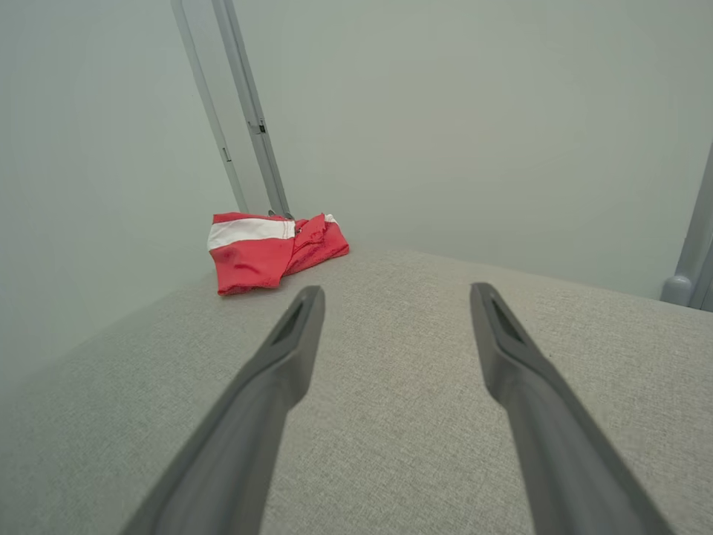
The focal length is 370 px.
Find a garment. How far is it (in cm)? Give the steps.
Pixel: (262, 247)
Opposite edges: (212, 256), (341, 234)
Apparent span = sqrt((341 - 212)^2 + (256 - 234)^2) = 131 px
True span: about 19.3 cm
Distance from the camera = focal length * true span / apparent span = 370 * 19.3 / 131 = 54.5 cm
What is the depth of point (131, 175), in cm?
75.3
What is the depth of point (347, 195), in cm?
94.2
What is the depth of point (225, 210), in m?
0.953
